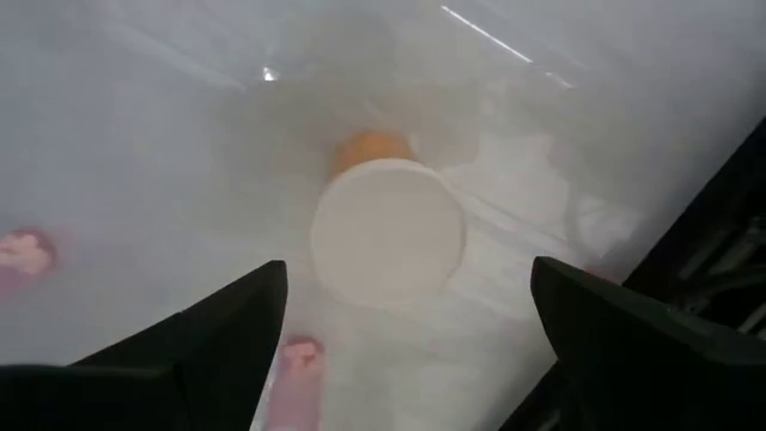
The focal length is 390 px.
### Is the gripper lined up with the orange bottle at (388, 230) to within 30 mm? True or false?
True

